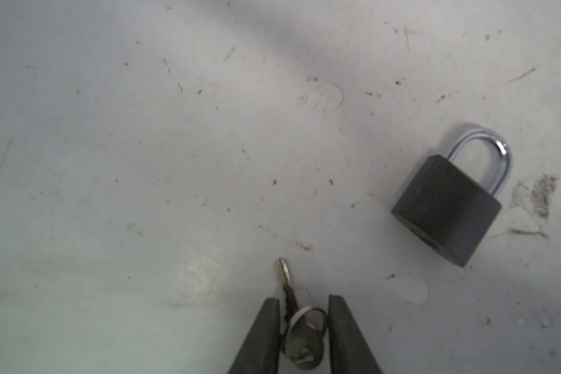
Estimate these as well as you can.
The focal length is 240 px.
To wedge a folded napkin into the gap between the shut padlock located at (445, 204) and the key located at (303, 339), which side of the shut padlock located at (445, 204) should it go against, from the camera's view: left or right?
left
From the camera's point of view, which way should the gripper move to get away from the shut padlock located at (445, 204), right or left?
left
